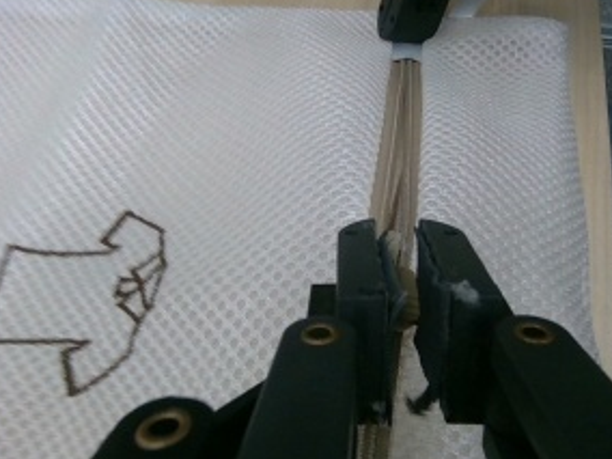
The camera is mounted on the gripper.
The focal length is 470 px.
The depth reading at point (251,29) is 0.22 m.
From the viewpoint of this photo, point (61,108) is 0.21 m away.
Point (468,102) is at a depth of 0.19 m.
